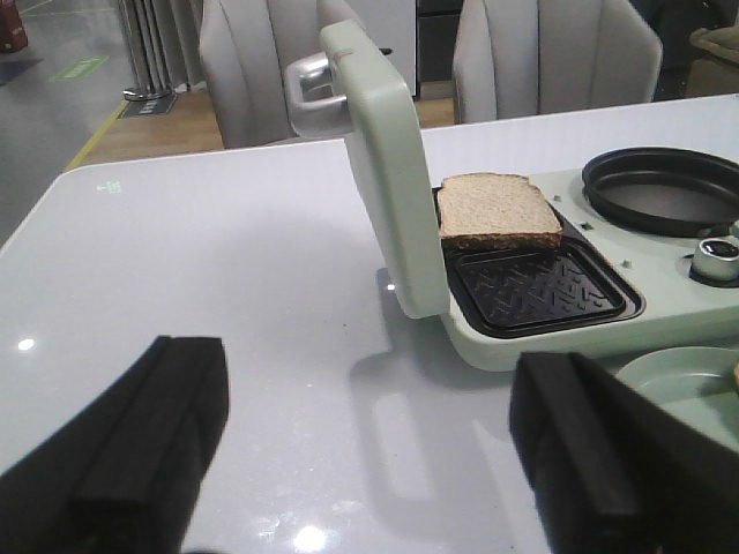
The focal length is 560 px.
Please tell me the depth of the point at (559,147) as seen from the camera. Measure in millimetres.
About 835 millimetres
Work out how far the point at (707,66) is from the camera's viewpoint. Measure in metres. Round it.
About 1.67 metres
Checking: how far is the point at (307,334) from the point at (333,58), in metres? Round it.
About 0.24 metres
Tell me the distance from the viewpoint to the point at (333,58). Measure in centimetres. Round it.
About 41 centimetres
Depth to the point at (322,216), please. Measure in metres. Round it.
About 0.70 metres
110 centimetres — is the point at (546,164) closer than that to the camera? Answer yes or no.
Yes
